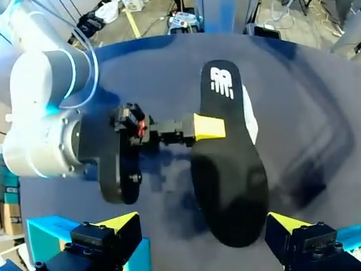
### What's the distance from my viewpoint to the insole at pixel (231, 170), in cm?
20 cm

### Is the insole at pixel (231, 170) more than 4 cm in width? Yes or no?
Yes

